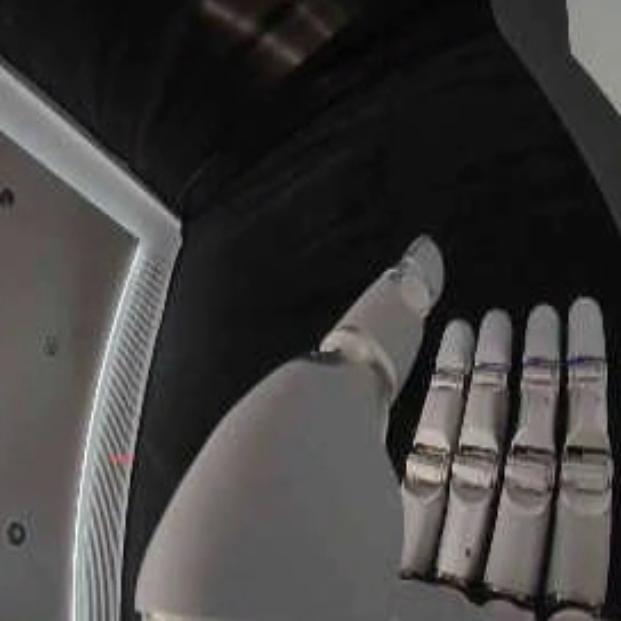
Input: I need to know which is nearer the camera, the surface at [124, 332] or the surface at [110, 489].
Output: The surface at [110, 489].
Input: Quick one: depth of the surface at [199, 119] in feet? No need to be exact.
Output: 5ft.
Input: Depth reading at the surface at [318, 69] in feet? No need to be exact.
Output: 4ft.
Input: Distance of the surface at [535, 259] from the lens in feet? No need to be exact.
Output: 2ft.
